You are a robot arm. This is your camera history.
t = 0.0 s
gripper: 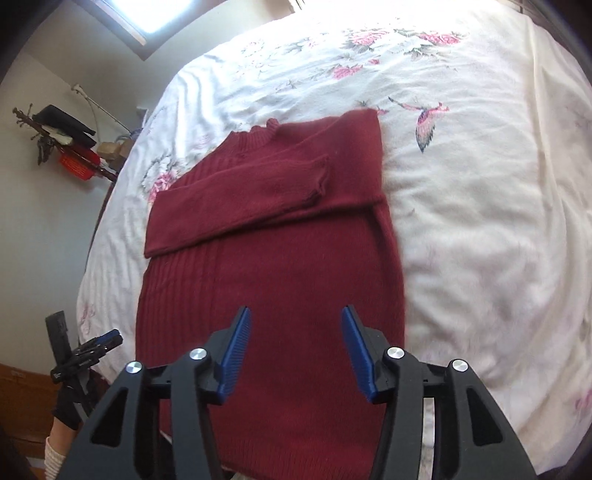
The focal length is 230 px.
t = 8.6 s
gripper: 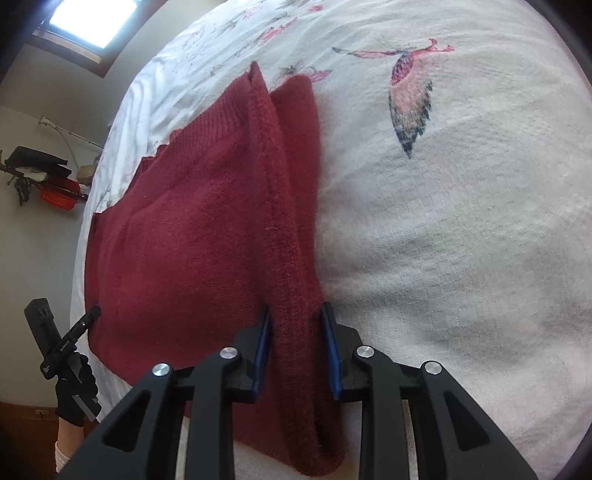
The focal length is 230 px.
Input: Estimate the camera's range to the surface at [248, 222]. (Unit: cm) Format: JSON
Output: {"answer_cm": 12.8}
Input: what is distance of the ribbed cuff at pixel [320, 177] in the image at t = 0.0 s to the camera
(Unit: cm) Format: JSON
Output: {"answer_cm": 28.4}
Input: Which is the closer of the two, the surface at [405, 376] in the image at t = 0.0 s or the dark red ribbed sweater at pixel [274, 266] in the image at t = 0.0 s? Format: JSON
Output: {"answer": "surface at [405, 376] in the image at t = 0.0 s"}
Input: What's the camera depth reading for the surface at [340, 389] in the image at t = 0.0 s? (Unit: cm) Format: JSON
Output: {"answer_cm": 21.2}
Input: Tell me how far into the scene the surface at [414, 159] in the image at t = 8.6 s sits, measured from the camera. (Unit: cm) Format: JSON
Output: {"answer_cm": 9.6}
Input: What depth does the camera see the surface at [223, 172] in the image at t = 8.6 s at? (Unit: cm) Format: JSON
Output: {"answer_cm": 15.3}
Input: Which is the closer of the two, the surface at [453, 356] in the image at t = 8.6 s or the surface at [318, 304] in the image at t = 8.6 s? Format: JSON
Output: {"answer": "surface at [453, 356] in the image at t = 8.6 s"}
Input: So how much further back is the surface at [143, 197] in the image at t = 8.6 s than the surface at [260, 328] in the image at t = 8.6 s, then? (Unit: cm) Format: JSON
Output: {"answer_cm": 13.2}
